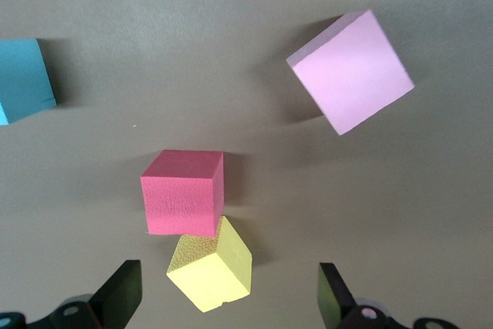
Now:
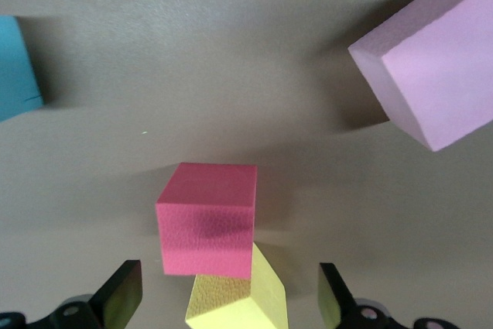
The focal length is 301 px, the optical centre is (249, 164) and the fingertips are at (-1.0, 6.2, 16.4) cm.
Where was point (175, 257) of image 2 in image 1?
[156, 220]
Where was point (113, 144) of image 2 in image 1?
[110, 135]
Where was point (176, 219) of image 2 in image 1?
[156, 189]
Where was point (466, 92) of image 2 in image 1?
[356, 92]
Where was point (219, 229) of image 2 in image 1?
[188, 197]
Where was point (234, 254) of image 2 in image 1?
[200, 216]
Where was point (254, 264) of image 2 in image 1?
[223, 231]
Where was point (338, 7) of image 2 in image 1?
[276, 29]
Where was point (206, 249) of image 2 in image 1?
[179, 213]
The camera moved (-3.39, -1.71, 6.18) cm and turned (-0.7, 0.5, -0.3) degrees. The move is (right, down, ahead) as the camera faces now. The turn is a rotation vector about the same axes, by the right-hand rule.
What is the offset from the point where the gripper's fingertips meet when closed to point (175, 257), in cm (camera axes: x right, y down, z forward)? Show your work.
In image 1: (156, 220)
Lens distortion: small
Corrected for the turn = (156, 220) rotated by (0.7, -0.5, 0.3) degrees = (153, 216)
Shift in y = 216 - 257 = -41 px
Pixels from centre = 216 - 164 = 52 px
Depth = (focal length * move down - pixels from centre * move ahead) / shift = (301 * (-1.71) - 52 * 6.18) / (-41) = (-514.71 - 321.36) / (-41) = -836.07 / (-41) = 20.4 cm
Right of the camera = (x - centre x) * depth / focal length = (175 - 249) * 20.4 / 301 = -5.0 cm
Down from the camera = (y - centre y) * depth / focal length = (257 - 164) * 20.4 / 301 = 6.3 cm
Offset = (right, down, depth) - fingertips = (-5.0, 6.3, 20.4) - (-1.0, 6.2, 16.4) = (-4.0, 0.1, 4.0) cm
Between the fingers? no
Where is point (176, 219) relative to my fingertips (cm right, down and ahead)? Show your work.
In image 1: (156, 189)
Lens distortion: small
Corrected for the turn = (156, 189) rotated by (0.7, -0.5, 0.3) degrees = (153, 185)
Shift in y = 185 - 219 = -34 px
Pixels from centre = 185 - 164 = 21 px
Depth = (focal length * move down - pixels from centre * move ahead) / shift = (301 * (-1.71) - 21 * 6.18) / (-34) = (-514.71 - 129.78) / (-34) = -644.49 / (-34) = 19.0 cm
Right of the camera = (x - centre x) * depth / focal length = (176 - 249) * 19.0 / 301 = -4.6 cm
Down from the camera = (y - centre y) * depth / focal length = (219 - 164) * 19.0 / 301 = 3.5 cm
Offset = (right, down, depth) - fingertips = (-4.6, 3.5, 19.0) - (-1.0, 6.2, 16.4) = (-3.6, -2.7, 2.6) cm
Between the fingers? no
